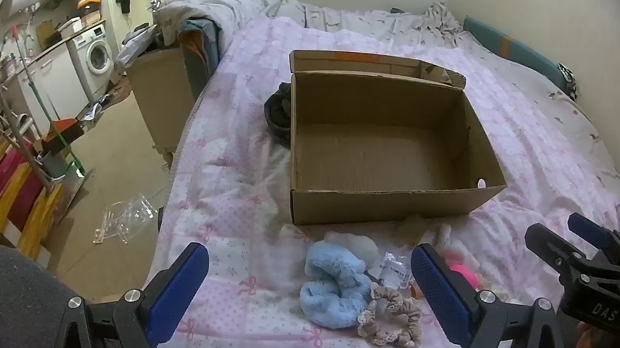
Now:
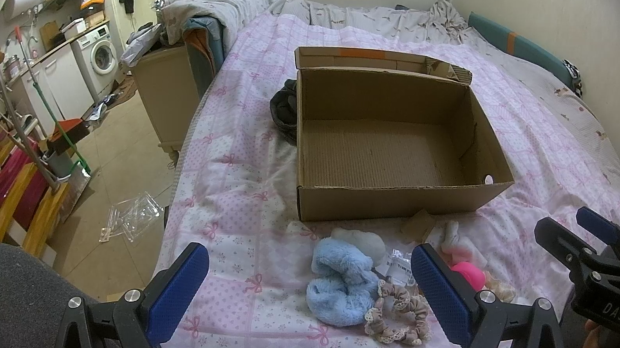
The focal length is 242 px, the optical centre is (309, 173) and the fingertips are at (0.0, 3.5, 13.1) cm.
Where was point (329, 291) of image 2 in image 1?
[322, 294]
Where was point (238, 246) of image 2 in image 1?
[232, 249]
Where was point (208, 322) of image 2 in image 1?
[202, 325]
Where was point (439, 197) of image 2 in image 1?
[432, 201]
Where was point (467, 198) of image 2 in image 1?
[460, 202]
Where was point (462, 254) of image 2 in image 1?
[455, 257]
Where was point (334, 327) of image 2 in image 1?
[327, 329]
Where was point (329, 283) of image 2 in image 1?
[322, 286]
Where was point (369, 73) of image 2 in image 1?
[363, 77]
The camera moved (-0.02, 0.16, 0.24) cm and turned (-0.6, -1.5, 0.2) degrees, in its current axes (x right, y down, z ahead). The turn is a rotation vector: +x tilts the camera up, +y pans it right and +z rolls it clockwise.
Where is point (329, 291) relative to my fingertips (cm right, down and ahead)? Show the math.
In image 1: (322, 294)
Lens distortion: small
Without the rotation = (322, 294) rotated by (0.6, 1.5, -0.2) degrees = (329, 291)
Shift in x = 329 - 329 = 0 px, too small to triangulate
Depth ≈ 21.3 cm
Right of the camera ≈ 1.9 cm
Down from the camera ≈ 11.4 cm
Offset = (right, down, depth) - fingertips = (1.9, 11.4, 21.3) - (0.0, 3.5, 13.1) = (1.9, 7.9, 8.2) cm
Between the fingers? no
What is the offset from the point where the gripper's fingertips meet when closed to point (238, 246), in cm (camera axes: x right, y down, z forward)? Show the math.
In image 1: (232, 249)
Lens distortion: small
Without the rotation = (232, 249) rotated by (0.6, 1.5, -0.2) degrees = (239, 246)
Shift in x = 239 - 238 = 1 px, too small to triangulate
Depth ≈ 26.7 cm
Right of the camera ≈ -8.4 cm
Down from the camera ≈ 8.6 cm
Offset = (right, down, depth) - fingertips = (-8.4, 8.6, 26.7) - (0.0, 3.5, 13.1) = (-8.4, 5.1, 13.6) cm
Between the fingers? no
